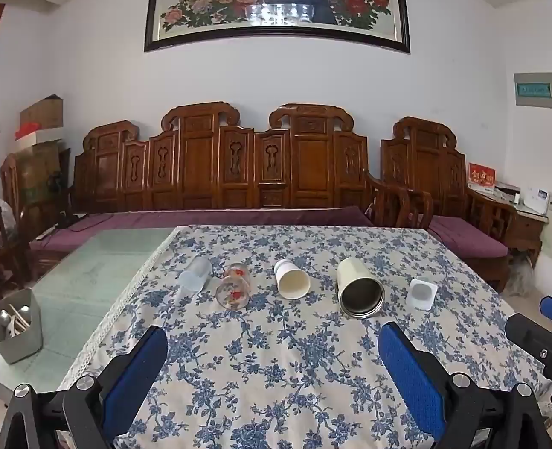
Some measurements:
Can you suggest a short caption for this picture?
Cups on a floral tablecloth

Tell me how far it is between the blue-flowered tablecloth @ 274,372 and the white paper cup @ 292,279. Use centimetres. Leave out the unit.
21.7

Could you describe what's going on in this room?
A table covered with a blue and white floral cloth holds a row of cups and other small containers, with black and blue gripper fingers reaching in from the bottom edge. Behind it are carved wooden seats with purple cushions against a white wall, and a framed flower picture hangs above. Cardboard boxes are stacked on the left side of the room.

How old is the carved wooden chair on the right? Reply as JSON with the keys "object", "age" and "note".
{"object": "carved wooden chair", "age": null, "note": "The photo can't show how old the chair is."}

